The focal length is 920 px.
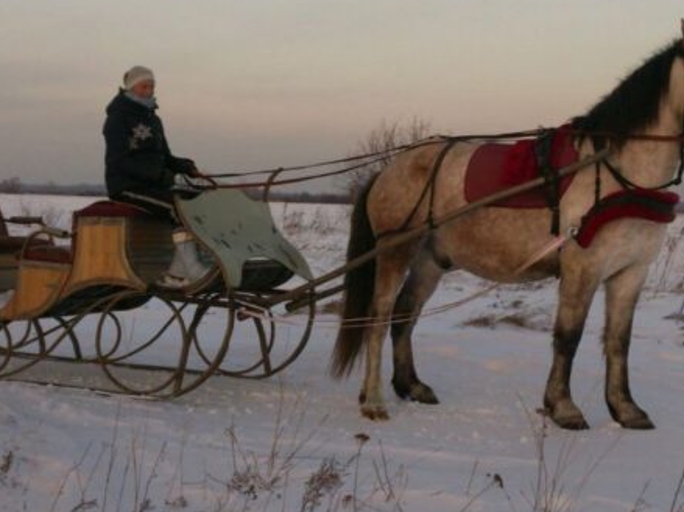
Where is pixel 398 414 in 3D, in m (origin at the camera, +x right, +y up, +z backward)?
(0.35, -0.99, -5.79)

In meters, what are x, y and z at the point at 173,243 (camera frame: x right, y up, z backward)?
(-1.16, 0.09, -6.30)

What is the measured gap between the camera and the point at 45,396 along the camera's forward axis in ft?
18.8

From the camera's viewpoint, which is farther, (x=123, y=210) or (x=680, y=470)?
(x=123, y=210)

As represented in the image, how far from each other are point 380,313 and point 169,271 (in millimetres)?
1396

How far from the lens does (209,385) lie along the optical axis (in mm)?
6496

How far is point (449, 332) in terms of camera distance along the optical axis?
9.11 meters

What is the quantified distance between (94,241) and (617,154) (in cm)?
323

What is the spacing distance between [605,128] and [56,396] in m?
3.70

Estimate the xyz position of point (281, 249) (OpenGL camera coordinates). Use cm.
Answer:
(-41, 4, -622)

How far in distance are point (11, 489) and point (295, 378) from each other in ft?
10.3

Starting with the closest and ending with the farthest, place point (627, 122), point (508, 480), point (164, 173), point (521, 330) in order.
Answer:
point (508, 480) < point (627, 122) < point (164, 173) < point (521, 330)

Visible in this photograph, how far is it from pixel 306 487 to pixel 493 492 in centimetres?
83

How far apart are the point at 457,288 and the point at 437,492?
8707mm

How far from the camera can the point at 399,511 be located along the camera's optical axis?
379cm

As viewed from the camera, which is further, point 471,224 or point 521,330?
point 521,330

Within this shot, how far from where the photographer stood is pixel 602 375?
7126mm

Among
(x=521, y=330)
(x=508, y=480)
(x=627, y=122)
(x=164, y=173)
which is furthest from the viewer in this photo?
(x=521, y=330)

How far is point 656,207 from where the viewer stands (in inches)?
200

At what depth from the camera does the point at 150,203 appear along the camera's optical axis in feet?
19.2

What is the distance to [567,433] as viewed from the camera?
5.28 m

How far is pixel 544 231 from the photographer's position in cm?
536

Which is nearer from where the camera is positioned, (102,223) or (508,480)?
(508,480)
